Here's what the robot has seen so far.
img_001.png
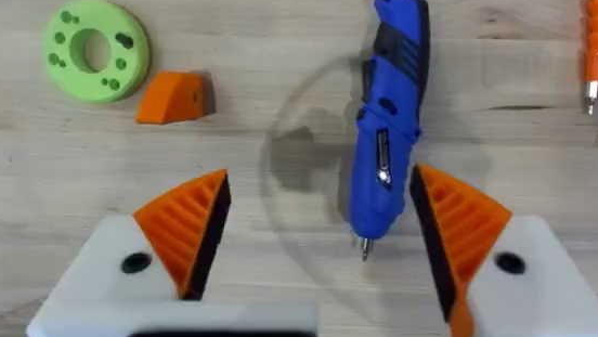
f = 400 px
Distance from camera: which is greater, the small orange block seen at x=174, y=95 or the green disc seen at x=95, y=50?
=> the green disc
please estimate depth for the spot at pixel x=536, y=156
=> 350 millimeters
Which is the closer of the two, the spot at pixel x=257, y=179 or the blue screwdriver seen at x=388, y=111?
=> the blue screwdriver seen at x=388, y=111
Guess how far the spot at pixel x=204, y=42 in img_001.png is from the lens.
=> 357 millimeters
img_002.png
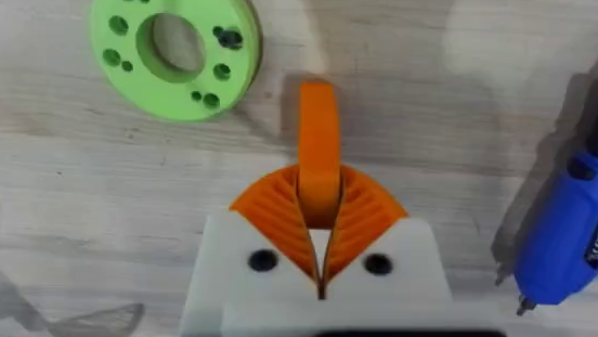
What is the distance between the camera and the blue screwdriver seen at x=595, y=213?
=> 224 millimeters
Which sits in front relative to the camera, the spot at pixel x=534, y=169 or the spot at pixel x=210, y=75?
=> the spot at pixel x=210, y=75
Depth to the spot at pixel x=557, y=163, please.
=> 255 millimeters
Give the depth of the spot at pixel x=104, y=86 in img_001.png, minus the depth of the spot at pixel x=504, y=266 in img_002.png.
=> 47 millimeters
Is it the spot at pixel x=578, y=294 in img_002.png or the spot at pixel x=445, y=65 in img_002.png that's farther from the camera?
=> the spot at pixel x=578, y=294 in img_002.png
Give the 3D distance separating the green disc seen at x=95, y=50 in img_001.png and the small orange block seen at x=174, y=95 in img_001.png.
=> 127 millimeters
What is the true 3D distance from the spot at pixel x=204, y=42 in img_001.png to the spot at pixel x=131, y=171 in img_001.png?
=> 142 millimeters
